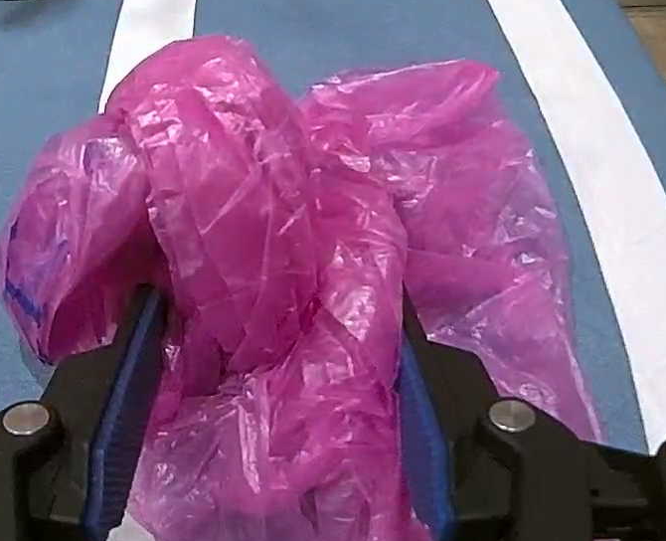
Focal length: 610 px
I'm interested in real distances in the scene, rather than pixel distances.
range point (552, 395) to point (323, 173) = 6.0 centimeters.
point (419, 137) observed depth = 12.2 centimeters.
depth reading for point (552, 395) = 11.0 centimeters.
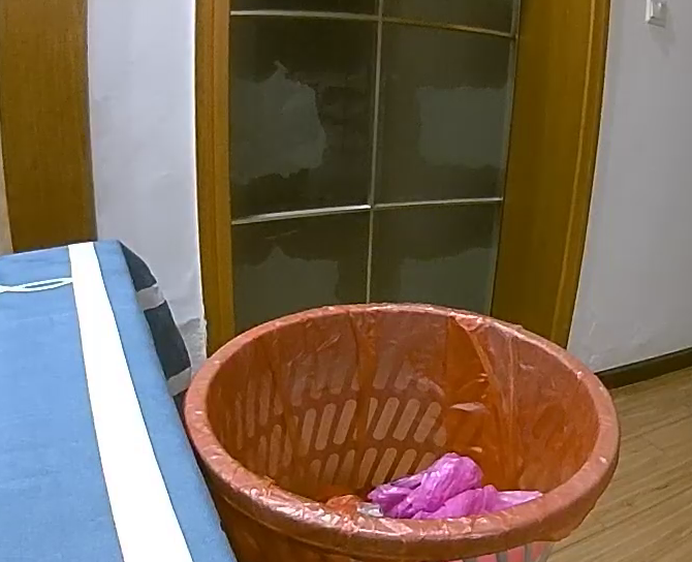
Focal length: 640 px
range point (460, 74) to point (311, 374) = 138.4 centimeters.
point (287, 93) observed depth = 149.9 centimeters.
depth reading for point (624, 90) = 159.6 centimeters.
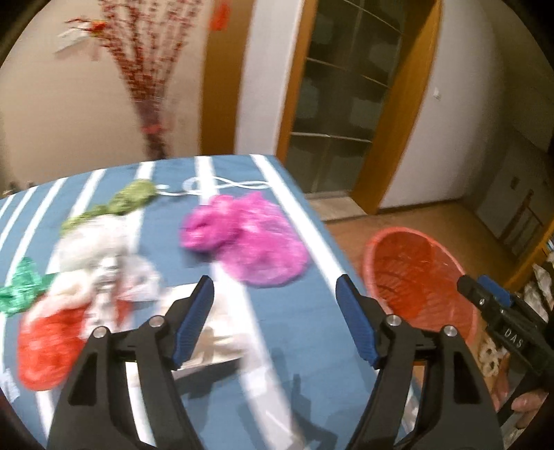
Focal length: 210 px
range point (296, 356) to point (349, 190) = 184.6 centimeters.
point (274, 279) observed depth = 23.6 centimeters.
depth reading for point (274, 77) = 73.4 centimeters.
